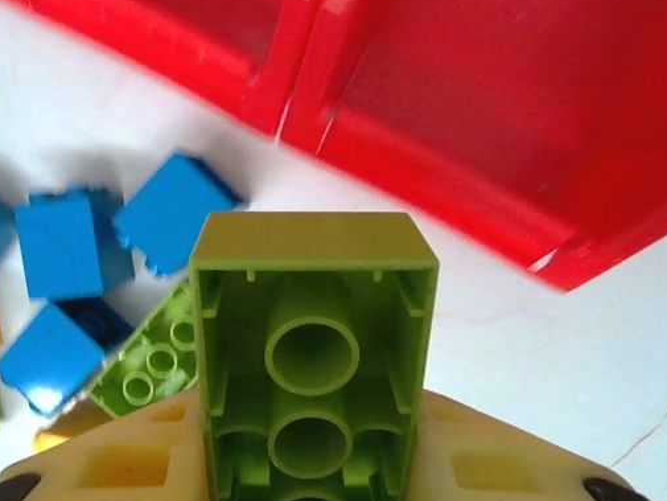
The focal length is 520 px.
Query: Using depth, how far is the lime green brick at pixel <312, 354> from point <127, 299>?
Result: 17.5 cm
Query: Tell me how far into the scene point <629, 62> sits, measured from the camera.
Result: 21.0 cm
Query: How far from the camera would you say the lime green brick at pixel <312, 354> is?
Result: 7.9 cm
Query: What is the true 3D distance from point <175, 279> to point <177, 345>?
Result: 3.3 cm
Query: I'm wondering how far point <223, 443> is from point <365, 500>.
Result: 2.1 cm
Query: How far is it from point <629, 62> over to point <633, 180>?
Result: 6.9 cm
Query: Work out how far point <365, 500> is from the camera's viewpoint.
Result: 6.6 cm
